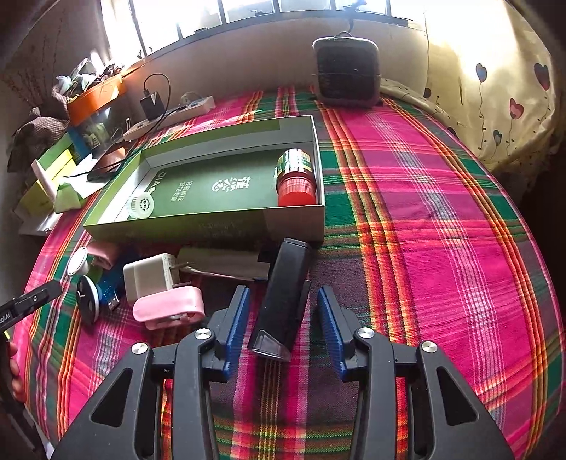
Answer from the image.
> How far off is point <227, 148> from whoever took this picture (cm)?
24.8 centimetres.
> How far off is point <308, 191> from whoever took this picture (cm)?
14.8 centimetres.
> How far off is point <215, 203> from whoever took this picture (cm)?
19.5 centimetres.
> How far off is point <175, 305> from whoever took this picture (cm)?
11.4 centimetres.
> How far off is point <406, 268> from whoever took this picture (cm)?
13.0 centimetres.
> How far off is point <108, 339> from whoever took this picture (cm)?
12.1 centimetres.
